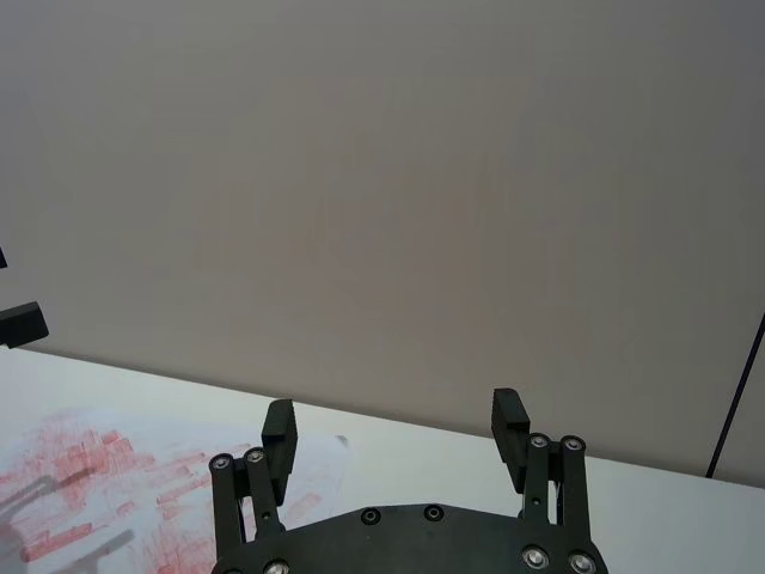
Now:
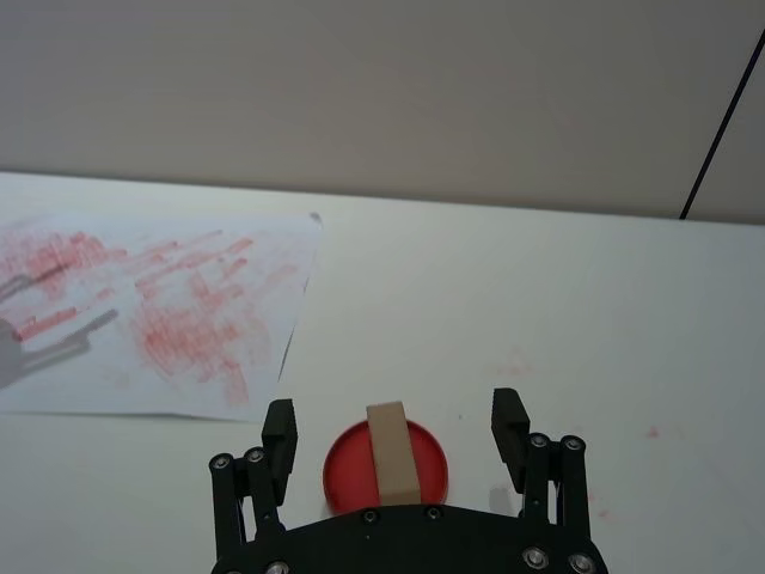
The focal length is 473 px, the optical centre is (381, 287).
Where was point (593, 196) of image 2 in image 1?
[616, 443]
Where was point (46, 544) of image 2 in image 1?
out of view
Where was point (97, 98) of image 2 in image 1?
[160, 307]
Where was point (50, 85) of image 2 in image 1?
[123, 292]
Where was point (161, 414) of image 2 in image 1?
out of view
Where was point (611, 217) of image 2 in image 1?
[636, 467]
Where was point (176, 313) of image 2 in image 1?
[193, 542]
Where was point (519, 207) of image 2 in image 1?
hidden
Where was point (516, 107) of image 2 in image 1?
[540, 358]
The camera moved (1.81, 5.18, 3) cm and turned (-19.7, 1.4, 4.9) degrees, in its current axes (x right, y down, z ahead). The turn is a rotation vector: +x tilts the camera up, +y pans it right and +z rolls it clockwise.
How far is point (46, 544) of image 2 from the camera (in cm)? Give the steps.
Same point in image 1: out of view, so can't triangulate
Estimated depth ~ 22.9 cm
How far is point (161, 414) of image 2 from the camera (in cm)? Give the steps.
Same point in image 1: out of view, so can't triangulate
Estimated depth ~ 28.2 cm
